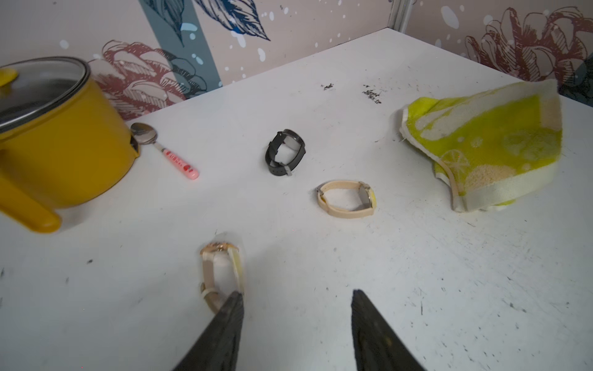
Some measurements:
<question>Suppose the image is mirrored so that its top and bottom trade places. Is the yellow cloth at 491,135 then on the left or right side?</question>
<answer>Right</answer>
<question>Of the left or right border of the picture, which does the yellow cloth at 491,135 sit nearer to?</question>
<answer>Right</answer>
